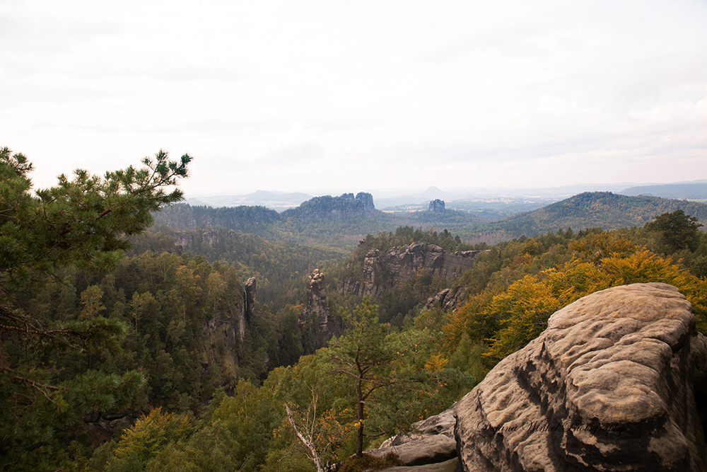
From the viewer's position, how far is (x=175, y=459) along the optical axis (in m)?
18.9

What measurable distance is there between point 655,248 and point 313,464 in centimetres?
4893

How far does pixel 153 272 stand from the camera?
4925cm

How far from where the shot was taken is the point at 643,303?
7633 millimetres

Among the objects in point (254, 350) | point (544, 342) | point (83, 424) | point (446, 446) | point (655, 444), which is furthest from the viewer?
point (254, 350)

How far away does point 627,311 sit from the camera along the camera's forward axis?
759 centimetres

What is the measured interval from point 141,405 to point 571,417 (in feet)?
140

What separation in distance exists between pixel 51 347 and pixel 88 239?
2805 millimetres

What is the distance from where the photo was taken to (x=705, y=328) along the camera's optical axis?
14.0 metres

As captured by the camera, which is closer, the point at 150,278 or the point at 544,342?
the point at 544,342

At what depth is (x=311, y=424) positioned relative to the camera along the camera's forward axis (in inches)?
557

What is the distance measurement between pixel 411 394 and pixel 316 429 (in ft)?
16.3

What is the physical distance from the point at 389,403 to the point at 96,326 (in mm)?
9652

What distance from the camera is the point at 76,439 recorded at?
1147 inches

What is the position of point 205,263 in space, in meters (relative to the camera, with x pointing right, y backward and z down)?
(-30.34, -60.75, 5.65)

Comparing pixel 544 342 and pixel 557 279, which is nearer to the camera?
pixel 544 342

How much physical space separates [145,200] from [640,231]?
65.8m

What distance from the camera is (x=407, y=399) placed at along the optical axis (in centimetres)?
1149

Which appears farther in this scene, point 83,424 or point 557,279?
point 83,424

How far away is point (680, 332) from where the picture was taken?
22.6 ft

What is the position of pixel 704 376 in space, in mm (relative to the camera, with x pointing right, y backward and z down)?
(8714, -7363, 3475)

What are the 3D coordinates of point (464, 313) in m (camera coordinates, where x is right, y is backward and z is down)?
(12.53, -33.38, 8.67)

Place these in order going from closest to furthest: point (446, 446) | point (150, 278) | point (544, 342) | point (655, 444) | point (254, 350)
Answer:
point (655, 444) → point (544, 342) → point (446, 446) → point (150, 278) → point (254, 350)
